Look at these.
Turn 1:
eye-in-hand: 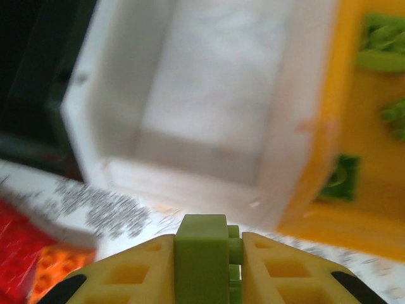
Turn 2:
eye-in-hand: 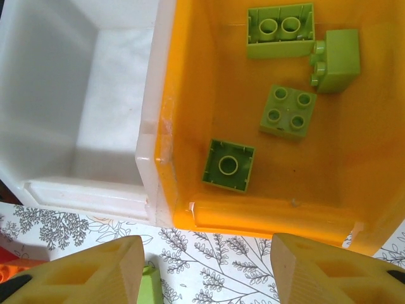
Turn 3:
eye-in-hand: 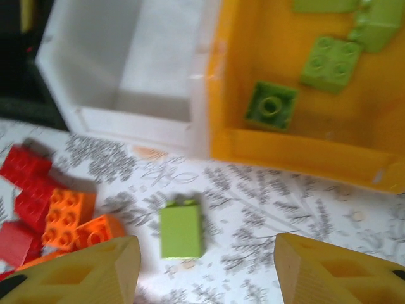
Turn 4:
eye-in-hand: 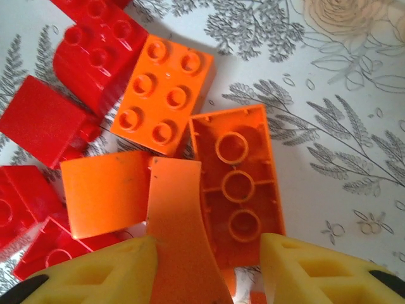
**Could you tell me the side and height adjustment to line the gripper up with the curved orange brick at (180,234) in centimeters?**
Shift 1.0 centimetres to the left and 0.5 centimetres up.

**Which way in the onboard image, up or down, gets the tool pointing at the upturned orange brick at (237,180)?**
Up, toward the upturned orange brick at (237,180).

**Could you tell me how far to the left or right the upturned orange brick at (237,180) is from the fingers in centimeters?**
Best guess: 1.3 centimetres to the right.

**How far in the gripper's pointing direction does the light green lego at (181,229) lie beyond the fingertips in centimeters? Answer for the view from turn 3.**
7.5 centimetres along the approach axis.

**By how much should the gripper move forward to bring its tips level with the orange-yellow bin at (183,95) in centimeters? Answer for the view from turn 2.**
The orange-yellow bin at (183,95) is 6.5 centimetres ahead.

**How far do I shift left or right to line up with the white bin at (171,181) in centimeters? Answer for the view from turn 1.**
It comes to 2.1 centimetres to the left.

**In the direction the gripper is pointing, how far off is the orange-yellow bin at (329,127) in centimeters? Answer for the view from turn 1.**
3.4 centimetres from the fingertips.

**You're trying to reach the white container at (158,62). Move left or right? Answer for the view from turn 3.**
Should be left.

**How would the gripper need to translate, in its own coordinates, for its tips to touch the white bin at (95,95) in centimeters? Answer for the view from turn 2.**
About 10.1 centimetres to the left, 2.3 centimetres up and 15.9 centimetres forward.

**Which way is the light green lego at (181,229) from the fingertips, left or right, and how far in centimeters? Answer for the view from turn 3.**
It's 1.8 centimetres to the left.

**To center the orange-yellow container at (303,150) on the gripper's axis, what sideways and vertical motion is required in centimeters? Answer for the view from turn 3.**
Adjust 6.1 centimetres to the right and 0.9 centimetres up.

